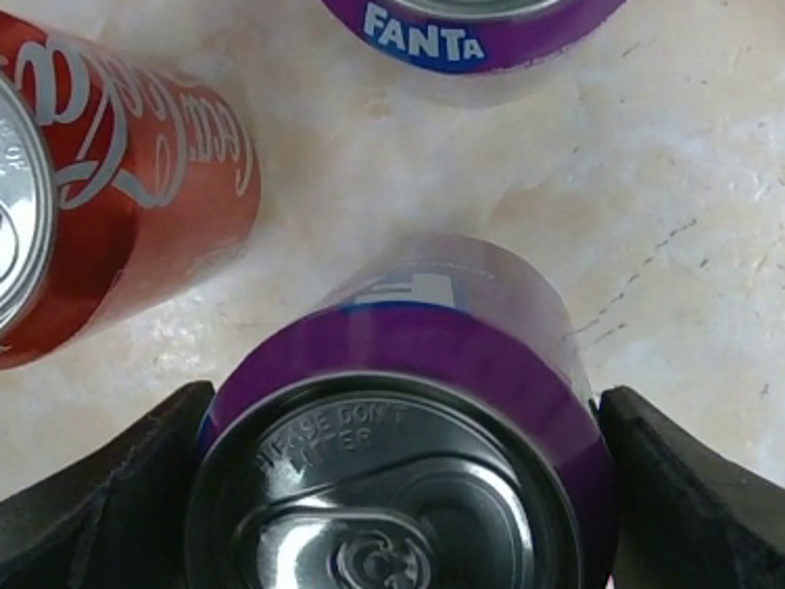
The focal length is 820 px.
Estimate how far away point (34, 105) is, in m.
0.13
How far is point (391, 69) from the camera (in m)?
0.23
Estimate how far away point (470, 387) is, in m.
0.10
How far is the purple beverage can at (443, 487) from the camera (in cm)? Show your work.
True span ≈ 6.0 cm
Edges: (186, 566), (602, 439)
Apparent span = √((602 - 186)² + (566 - 439)²) = 435 px
Distance = focal length · true span / apparent span = 820 · 6.0 / 435 = 11.3 cm
